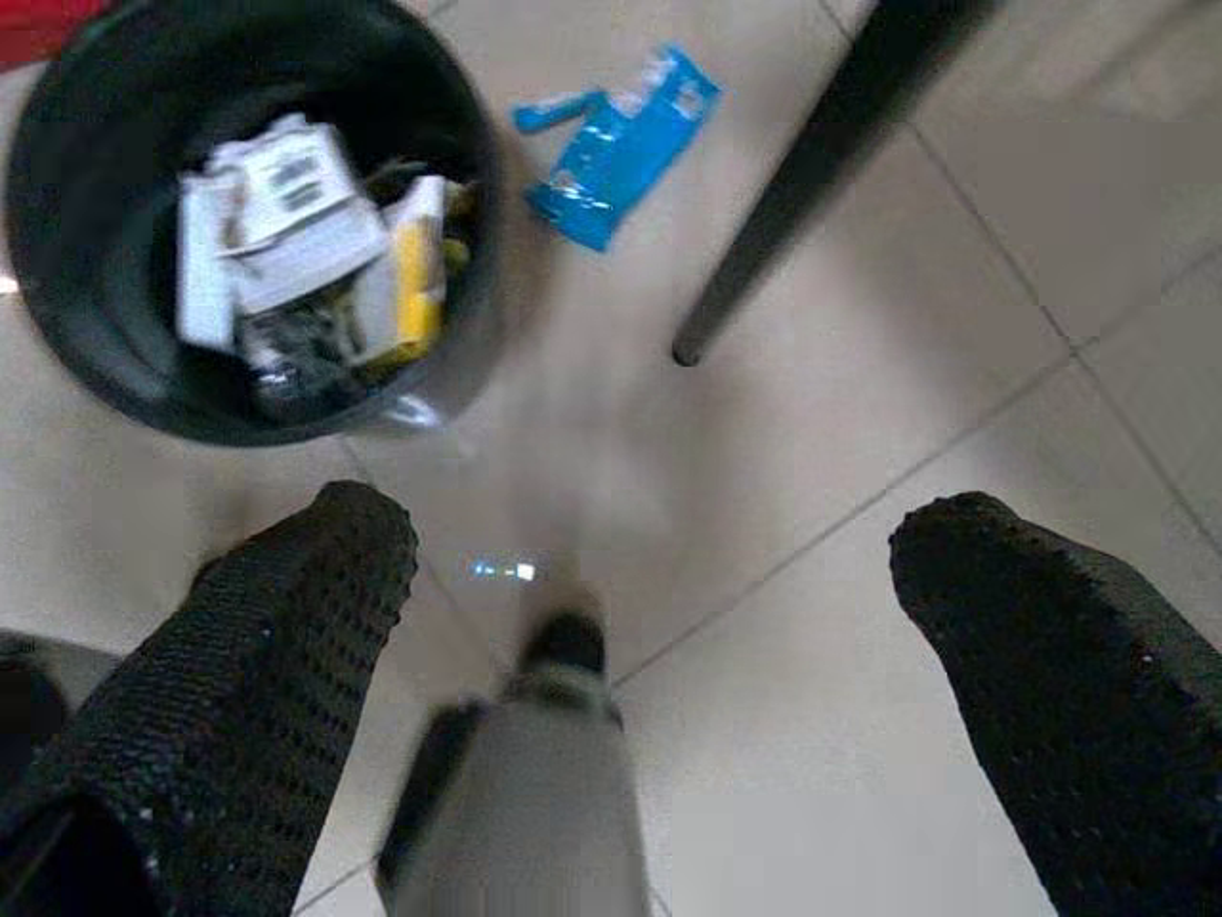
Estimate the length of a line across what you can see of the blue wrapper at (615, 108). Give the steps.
Real span: about 17.9 cm
Edge pixels: (535, 208), (666, 46)
Span in pixels = sqrt((666 - 535)^2 + (208 - 46)^2) = 208 px
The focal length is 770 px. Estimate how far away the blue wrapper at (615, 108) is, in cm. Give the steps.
Depth = focal length * real span / span in pixels = 770 * 17.9 / 208 = 66.3 cm
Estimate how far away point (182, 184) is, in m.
0.493
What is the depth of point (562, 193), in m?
0.632
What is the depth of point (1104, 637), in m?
0.067
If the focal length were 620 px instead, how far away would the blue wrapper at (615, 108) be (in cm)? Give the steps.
Depth = focal length * real span / span in pixels = 620 * 17.9 / 208 = 53.4 cm
